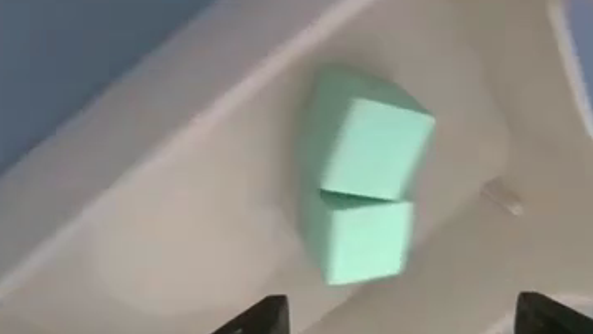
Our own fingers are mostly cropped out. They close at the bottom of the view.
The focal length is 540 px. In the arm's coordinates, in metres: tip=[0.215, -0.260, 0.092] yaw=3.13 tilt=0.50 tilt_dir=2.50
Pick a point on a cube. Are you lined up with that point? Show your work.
Cube: at (367, 123)
Going straight down, the gripper lands at: (266, 130)
Error right in the picture ≈ 0.024 m
Error up in the picture ≈ 0.009 m
Picture right, in the arm's axes = (cos(yaw), sin(yaw)) = (cos(3.13), sin(3.13)) = (-1.000, 0.012)
Picture up, in the arm's axes = (-sin(yaw), cos(yaw)) = (-0.012, -1.000)
Move = error right × picture right + error up × picture up = 0.024 × (-1.000, 0.012) + 0.009 × (-0.012, -1.000) = (-0.024, -0.009) m
New position = tip + move = (0.215, -0.260) + (-0.024, -0.009) = (0.191, -0.269) m
Distance to move = √((-0.024)² + (-0.009)²) = 0.026 m
Lined up (within 0.02 m)? 0.026 ≥ 0.02, so no
